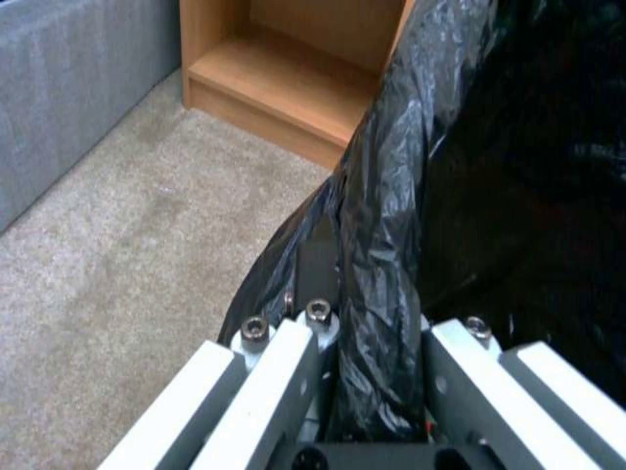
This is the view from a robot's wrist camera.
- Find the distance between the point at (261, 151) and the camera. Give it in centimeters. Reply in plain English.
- The point at (261, 151) lies at roughly 64.9 cm from the camera.
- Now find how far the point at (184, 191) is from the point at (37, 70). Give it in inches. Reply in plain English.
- A straight line from the point at (37, 70) to the point at (184, 191) would be 8.5 in long.
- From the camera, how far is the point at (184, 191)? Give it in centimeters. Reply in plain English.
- The camera sees the point at (184, 191) at a depth of 54.1 cm.
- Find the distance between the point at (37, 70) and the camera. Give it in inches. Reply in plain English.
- The point at (37, 70) has a depth from the camera of 15.8 in.
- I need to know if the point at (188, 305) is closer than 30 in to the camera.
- yes
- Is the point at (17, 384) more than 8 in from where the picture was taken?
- yes
